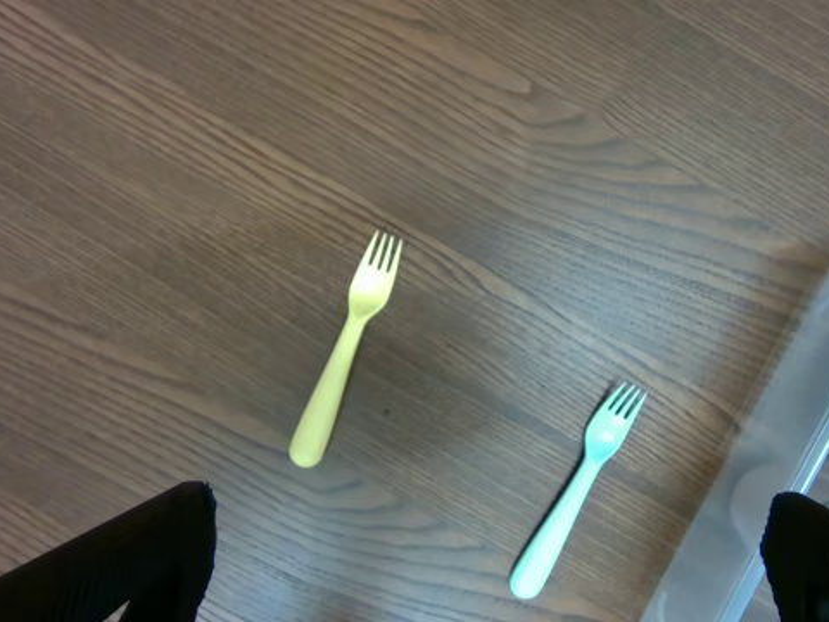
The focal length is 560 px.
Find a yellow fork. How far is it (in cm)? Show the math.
Pixel: (375, 277)
Opposite edges: (299, 466), (391, 236)
Size in pixels = sqrt((391 - 299)**2 + (466 - 236)**2) = 248 px
True size ~ 16.0 cm
Depth = focal length * true size / size in pixels = 560 * 16.0 / 248 = 36.1 cm
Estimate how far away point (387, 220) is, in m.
0.369
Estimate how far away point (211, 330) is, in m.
0.365
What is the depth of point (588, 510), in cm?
37.8
